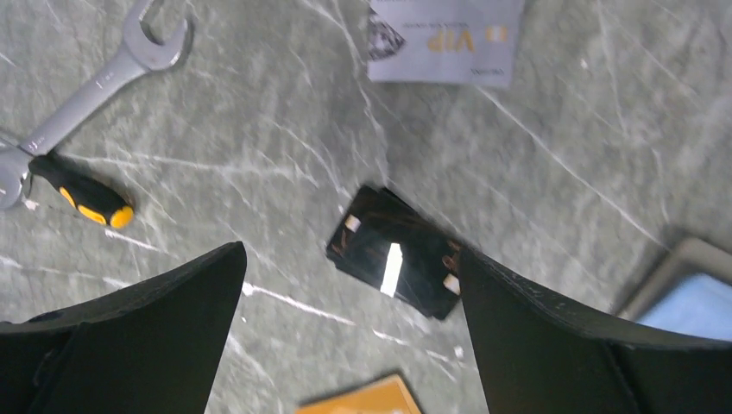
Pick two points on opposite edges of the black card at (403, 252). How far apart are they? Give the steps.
Physical size ≈ 5.8 cm
Edges: (383, 290), (422, 217)
Apparent size = √((422 − 383)² + (290 − 217)²) = 83 px
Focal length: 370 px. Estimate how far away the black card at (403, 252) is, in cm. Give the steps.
Depth = focal length × physical size / apparent size = 370 × 5.8 / 83 = 25.9 cm
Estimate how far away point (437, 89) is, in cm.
23.6
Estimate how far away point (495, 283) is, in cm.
10.6
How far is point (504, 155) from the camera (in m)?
0.24
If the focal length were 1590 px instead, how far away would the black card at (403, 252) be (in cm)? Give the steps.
Depth = focal length × physical size / apparent size = 1590 × 5.8 / 83 = 111.1 cm
